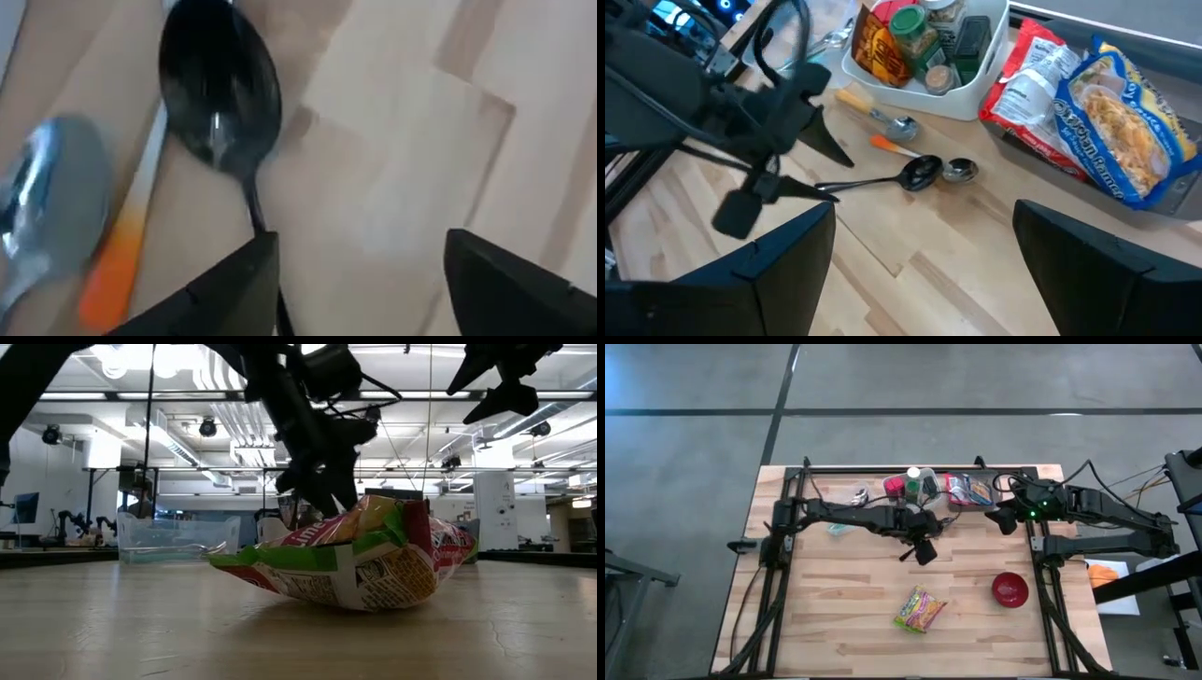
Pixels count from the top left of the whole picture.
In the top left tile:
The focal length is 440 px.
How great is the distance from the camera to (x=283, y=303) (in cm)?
17.3

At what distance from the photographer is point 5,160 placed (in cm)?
17.8

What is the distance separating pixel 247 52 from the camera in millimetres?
167

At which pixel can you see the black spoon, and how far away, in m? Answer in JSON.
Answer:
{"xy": [219, 82], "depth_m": 0.163}

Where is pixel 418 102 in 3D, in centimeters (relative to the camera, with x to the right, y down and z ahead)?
(5.2, -2.8, 19.0)

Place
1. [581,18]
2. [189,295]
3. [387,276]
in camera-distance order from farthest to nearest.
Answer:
[581,18], [387,276], [189,295]

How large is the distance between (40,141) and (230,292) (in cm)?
11.6

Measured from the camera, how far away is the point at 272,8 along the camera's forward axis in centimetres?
19.4

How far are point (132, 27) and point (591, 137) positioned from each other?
0.207 metres

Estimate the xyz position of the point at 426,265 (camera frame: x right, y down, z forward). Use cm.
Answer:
(5.3, 4.0, 17.8)

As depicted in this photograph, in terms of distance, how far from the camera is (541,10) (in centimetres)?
20.1

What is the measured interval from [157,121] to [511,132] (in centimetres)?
15.0

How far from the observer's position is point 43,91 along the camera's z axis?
18.4 centimetres

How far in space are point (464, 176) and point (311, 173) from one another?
65 millimetres

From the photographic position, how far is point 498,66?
0.639 feet

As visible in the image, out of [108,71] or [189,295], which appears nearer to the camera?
[189,295]

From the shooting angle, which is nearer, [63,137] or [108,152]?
[63,137]

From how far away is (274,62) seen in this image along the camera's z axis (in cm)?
19.0
